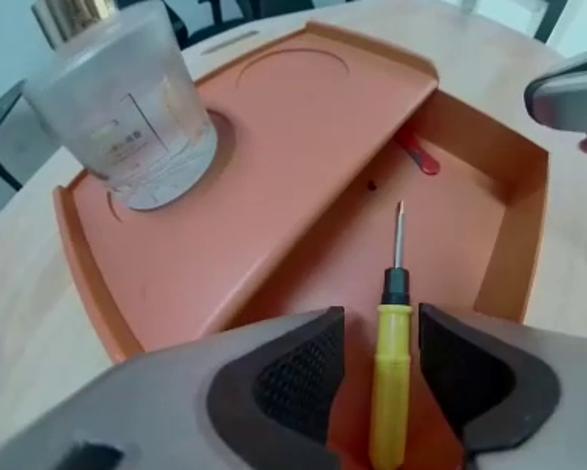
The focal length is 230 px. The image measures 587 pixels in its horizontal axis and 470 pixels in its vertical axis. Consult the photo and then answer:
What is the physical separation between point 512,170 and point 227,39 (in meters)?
0.484

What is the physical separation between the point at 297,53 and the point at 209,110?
89mm

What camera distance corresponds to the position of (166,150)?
9.3 cm

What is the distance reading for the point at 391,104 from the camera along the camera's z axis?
0.120m

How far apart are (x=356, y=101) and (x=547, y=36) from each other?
4.492 ft

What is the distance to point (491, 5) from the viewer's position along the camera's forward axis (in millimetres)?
520

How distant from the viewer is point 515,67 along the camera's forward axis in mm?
228

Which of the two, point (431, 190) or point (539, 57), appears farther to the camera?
point (539, 57)

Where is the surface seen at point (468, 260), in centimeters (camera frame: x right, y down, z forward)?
(12.0, 2.3, 13.5)

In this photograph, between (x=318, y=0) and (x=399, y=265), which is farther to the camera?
(x=318, y=0)

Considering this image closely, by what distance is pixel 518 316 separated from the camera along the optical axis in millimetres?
74

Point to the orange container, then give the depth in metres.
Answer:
(515, 231), 0.110 metres

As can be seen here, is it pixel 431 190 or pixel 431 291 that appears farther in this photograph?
pixel 431 190

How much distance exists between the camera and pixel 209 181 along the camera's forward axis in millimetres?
115

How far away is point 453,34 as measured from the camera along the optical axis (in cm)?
29.0

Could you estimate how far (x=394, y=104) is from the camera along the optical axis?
0.120 m

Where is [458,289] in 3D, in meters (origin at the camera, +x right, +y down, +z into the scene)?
(0.105, 0.041, 0.130)

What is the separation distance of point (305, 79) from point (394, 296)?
0.492 feet

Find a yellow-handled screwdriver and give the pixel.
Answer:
(388, 367)
